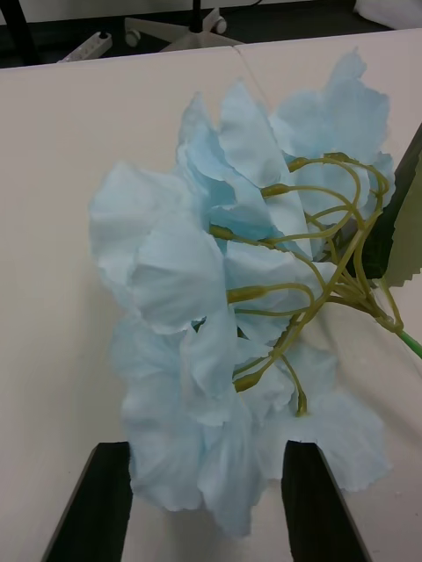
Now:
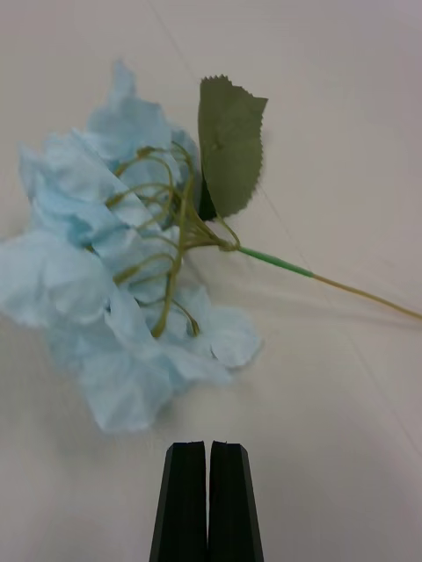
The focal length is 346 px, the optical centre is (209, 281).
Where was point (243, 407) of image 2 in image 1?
out of view
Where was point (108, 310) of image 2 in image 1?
moved
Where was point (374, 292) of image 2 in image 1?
out of view
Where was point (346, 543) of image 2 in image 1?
out of view
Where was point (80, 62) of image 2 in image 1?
[154, 144]
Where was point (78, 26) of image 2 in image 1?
[157, 98]
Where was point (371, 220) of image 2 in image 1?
out of view
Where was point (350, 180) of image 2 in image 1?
out of view
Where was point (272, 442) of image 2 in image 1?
out of view
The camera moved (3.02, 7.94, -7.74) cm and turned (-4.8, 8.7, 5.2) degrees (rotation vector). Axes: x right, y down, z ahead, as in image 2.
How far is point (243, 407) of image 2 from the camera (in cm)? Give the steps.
Same point in image 1: out of view, so can't triangulate
Depth by eye ~ 19.5 cm
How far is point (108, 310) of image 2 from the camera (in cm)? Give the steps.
Same point in image 1: it moved, so can't triangulate
Depth by eye ~ 13.3 cm
